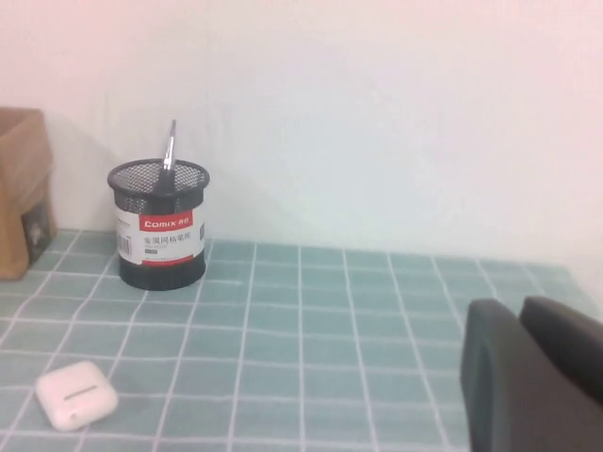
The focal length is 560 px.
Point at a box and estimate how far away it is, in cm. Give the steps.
Location: (28, 230)
Endpoints: (27, 108), (27, 267)
Size in pixels = 267 - 108 = 159 px
Real size ≈ 15.9 cm
Distance = focal length · real size / size in pixels = 560 · 15.9 / 159 = 56.0 cm
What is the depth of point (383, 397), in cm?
41.6
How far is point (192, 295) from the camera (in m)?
0.515
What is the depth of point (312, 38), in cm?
52.4
